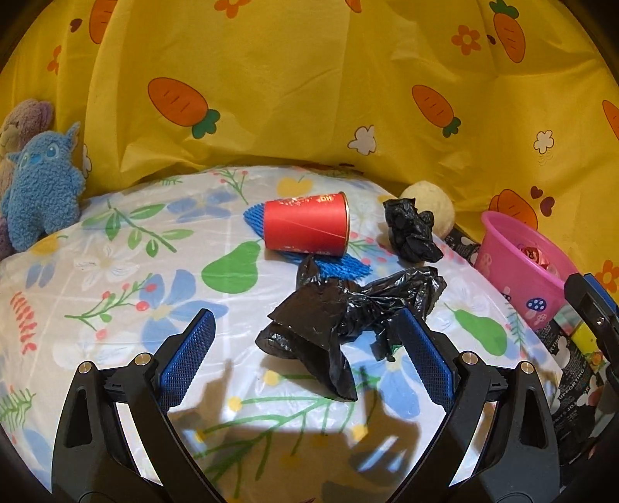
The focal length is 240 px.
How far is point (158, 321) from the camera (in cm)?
17.0
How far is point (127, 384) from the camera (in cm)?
5.0
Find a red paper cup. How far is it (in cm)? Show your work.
Position in the image: (308, 229)
Edge pixels: (263, 226), (349, 224)
Size in the image = √((349 - 263)² + (226 - 224)²) = 86 px
Physical size ≈ 8.4 cm
Distance from the camera = focal length · physical size / size in the image = 240 · 8.4 / 86 = 23.4 cm
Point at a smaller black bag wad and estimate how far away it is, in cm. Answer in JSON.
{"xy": [412, 228], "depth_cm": 26.1}
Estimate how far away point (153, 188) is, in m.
0.340
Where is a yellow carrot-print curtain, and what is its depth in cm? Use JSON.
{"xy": [310, 85], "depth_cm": 31.3}
